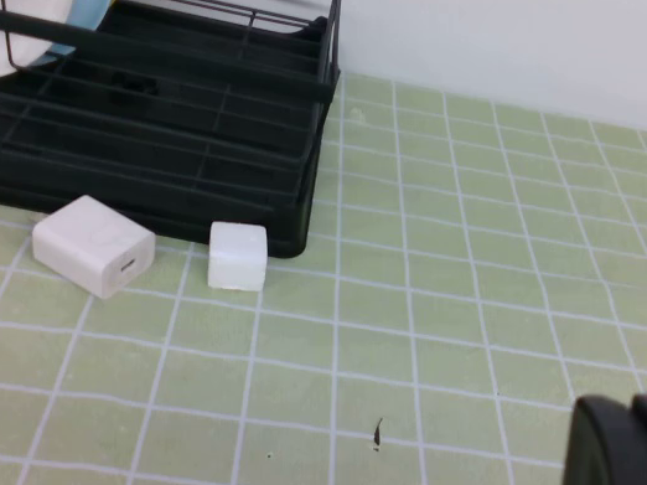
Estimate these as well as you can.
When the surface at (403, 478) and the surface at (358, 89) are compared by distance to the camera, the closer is the surface at (403, 478).
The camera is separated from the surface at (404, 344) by 463 mm.
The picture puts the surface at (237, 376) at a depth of 418 mm.
